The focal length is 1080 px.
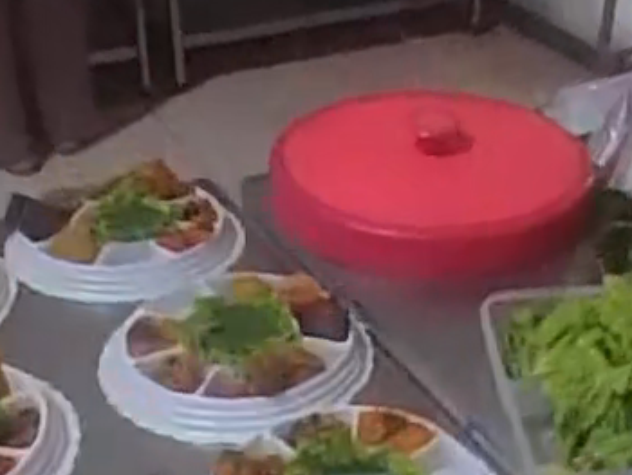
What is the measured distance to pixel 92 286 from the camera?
110.0 centimetres

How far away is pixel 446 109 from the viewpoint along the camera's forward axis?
1.335m

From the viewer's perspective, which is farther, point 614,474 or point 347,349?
point 347,349

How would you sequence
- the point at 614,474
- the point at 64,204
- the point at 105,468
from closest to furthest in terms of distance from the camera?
1. the point at 614,474
2. the point at 105,468
3. the point at 64,204

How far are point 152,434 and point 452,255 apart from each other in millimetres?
332

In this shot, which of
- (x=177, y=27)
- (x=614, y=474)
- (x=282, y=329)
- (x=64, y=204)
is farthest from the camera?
(x=177, y=27)

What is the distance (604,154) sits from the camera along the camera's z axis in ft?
4.032

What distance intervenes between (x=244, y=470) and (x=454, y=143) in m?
0.519

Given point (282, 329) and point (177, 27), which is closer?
point (282, 329)

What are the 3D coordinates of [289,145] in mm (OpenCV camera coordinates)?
(-30, -109, 1299)

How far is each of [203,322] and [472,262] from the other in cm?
26.1

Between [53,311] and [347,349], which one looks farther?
[53,311]

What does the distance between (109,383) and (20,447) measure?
0.365 ft

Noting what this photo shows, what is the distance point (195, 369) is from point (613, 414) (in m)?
0.351

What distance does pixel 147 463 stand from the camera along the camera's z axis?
861mm

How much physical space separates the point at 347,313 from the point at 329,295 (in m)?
0.038

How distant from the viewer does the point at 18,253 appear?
1.102 metres

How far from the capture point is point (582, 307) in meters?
0.851

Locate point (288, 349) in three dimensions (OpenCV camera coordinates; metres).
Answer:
(-0.024, 0.097, 0.939)

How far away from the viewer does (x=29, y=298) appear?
1.084 m

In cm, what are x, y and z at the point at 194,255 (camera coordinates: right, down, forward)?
(-12.2, 1.9, 111.7)

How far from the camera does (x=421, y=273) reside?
1.010m

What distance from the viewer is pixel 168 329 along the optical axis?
985mm
